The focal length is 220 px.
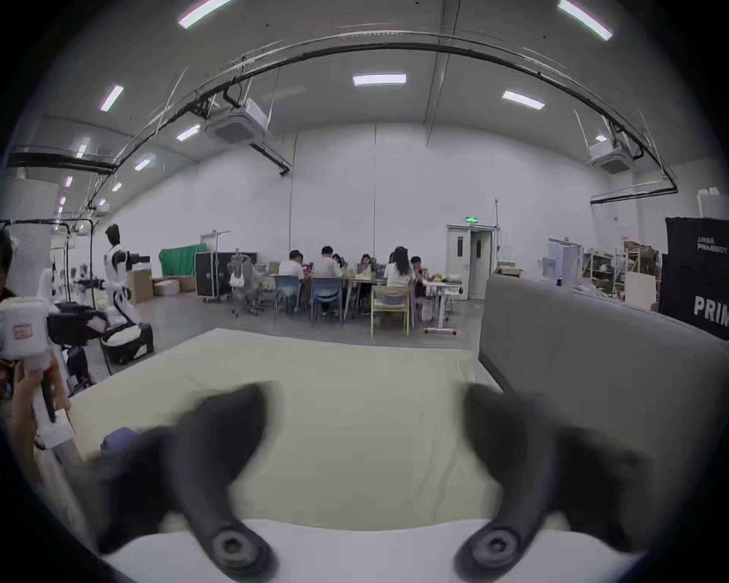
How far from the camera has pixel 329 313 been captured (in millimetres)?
4106

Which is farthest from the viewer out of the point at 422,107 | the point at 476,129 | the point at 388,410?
the point at 476,129

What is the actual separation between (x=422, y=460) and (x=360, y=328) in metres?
2.882

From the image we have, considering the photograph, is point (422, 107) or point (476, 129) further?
point (476, 129)

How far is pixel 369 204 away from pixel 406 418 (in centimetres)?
593.7

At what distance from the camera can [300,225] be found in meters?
6.168

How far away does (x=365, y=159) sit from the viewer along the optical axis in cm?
565.2

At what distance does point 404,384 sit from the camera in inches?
37.35

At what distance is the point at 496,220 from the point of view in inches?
214.99

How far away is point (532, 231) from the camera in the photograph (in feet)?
17.512

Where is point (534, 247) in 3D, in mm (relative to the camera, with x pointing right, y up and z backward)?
(5413, 1419, -5397)

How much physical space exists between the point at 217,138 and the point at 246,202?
3.988m

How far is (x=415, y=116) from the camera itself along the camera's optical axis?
497.6cm

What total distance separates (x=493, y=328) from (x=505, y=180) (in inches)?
261.29

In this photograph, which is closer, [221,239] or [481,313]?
[481,313]

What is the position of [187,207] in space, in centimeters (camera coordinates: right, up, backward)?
(-736.6, 352.6, -659.4)

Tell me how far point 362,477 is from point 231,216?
8217 millimetres

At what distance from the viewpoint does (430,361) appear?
1181 mm

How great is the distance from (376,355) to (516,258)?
21.085 ft

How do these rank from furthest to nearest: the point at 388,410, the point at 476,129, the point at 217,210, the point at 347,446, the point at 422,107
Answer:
the point at 217,210
the point at 476,129
the point at 422,107
the point at 388,410
the point at 347,446

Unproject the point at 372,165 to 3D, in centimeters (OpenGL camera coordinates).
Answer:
(23.2, 371.2, -565.4)

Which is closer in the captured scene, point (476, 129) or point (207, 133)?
point (207, 133)

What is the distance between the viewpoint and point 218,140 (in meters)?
2.635
